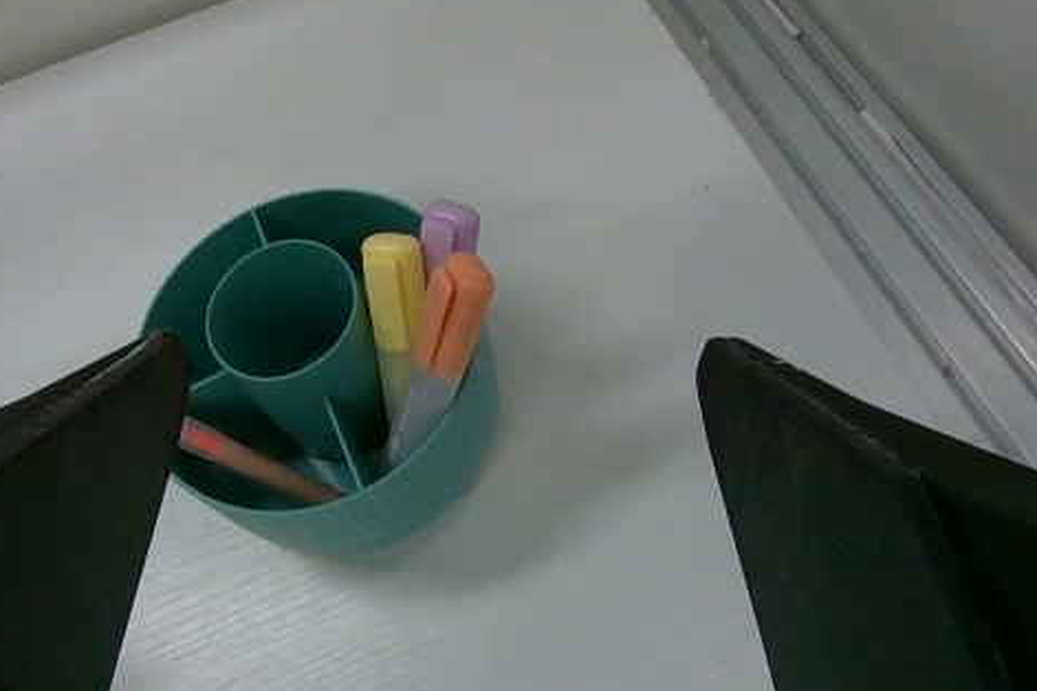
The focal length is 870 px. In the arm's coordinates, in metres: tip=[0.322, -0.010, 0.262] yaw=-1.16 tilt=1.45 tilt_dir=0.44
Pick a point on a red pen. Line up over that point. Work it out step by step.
Red pen: at (252, 461)
Where the gripper would land: (561, 626)
Error right in the picture ≈ -0.114 m
Error up in the picture ≈ 0.052 m
Picture right, in the arm's axes = (cos(yaw), sin(yaw)) = (cos(-1.16), sin(-1.16)) = (0.399, -0.917)
Picture up, in the arm's axes = (-sin(yaw), cos(yaw)) = (0.917, 0.399)
Move = error right * picture right + error up * picture up = -0.114 * (0.399, -0.917) + 0.052 * (0.917, 0.399) = (0.002, 0.125) m
Target = tip + move = (0.322, -0.010) + (0.002, 0.125) = (0.324, 0.115) m
Length of the move = sqrt(0.002^2 + 0.125^2) = 0.125 m
Already lined up (within 0.02 m)? 0.125 >= 0.02, so no
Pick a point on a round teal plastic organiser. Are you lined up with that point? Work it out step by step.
Round teal plastic organiser: at (379, 513)
Where the gripper would land: (561, 626)
Error right in the picture ≈ -0.062 m
Error up in the picture ≈ 0.030 m
Picture right, in the arm's axes = (cos(yaw), sin(yaw)) = (cos(-1.16), sin(-1.16)) = (0.399, -0.917)
Picture up, in the arm's axes = (-sin(yaw), cos(yaw)) = (0.917, 0.399)
Move = error right * picture right + error up * picture up = -0.062 * (0.399, -0.917) + 0.030 * (0.917, 0.399) = (0.003, 0.069) m
Target = tip + move = (0.322, -0.010) + (0.003, 0.069) = (0.325, 0.059) m
Length of the move = sqrt(0.003^2 + 0.069^2) = 0.069 m
Lined up (within 0.02 m)? 0.069 >= 0.02, so no
